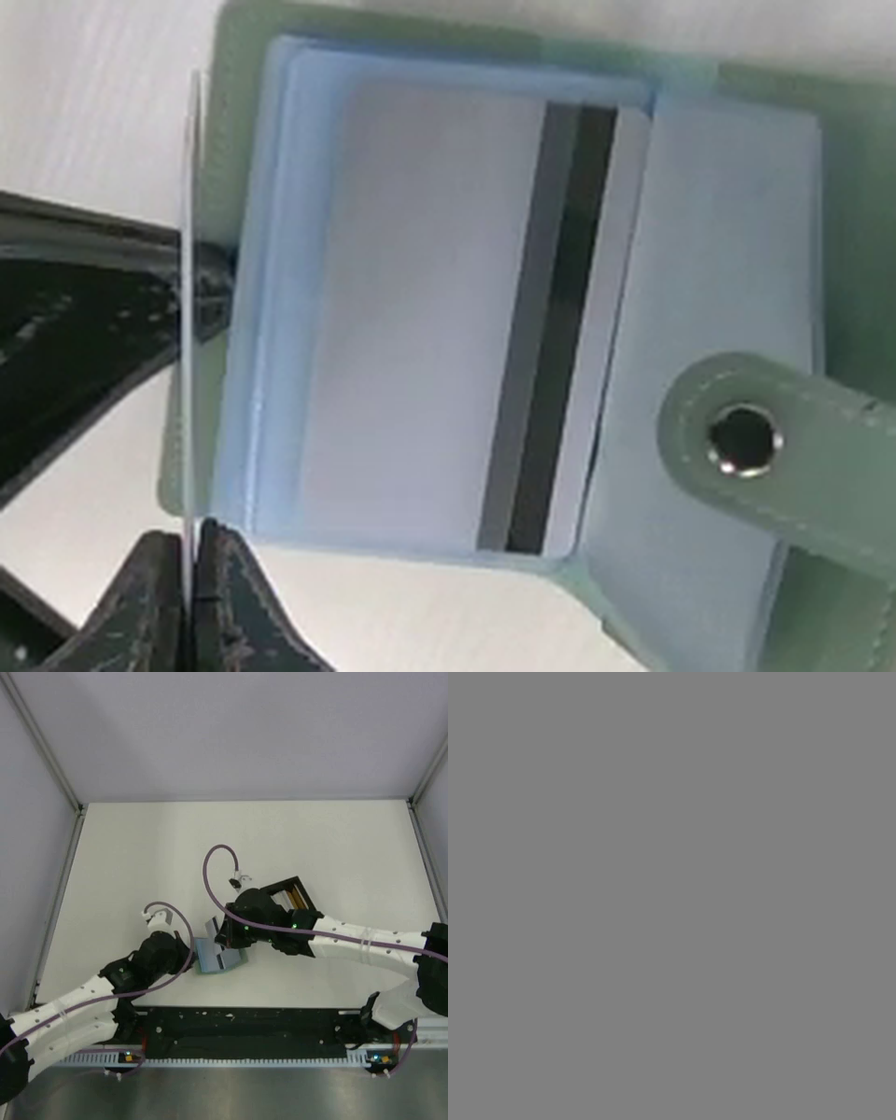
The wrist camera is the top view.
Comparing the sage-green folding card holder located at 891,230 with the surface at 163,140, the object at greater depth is the surface at 163,140.
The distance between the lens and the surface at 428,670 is 0.277 meters.
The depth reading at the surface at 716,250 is 0.207 meters.
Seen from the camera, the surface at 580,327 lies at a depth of 0.228 meters.
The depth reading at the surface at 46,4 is 0.296 meters.
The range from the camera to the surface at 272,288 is 0.222 meters.
